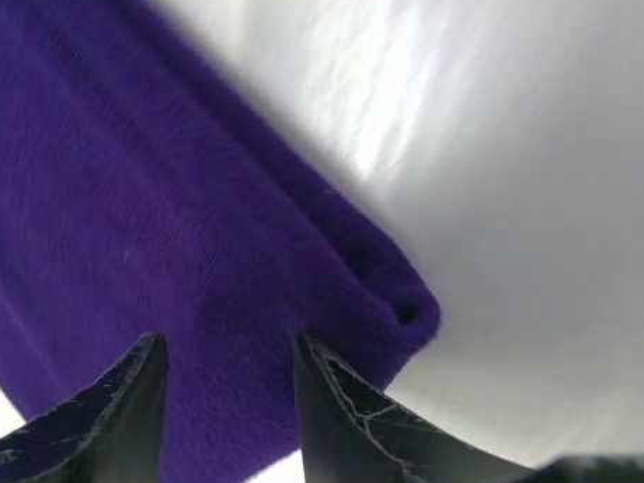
Given 8 centimeters, is the spot at x=504, y=150 nearer the camera than that? Write 1 for yes and 0 for no. -> 0
How much distance separates the camera from the spot at x=96, y=336? -> Roughly 18.6 centimeters
Check whether the distance from the camera to the spot at x=460, y=3 exceeds 7.7 centimeters. Write 1 for yes and 0 for no. -> 1
Estimate the real-world distance between the spot at x=553, y=452 and the spot at x=136, y=208. -> Roughly 11.8 centimeters
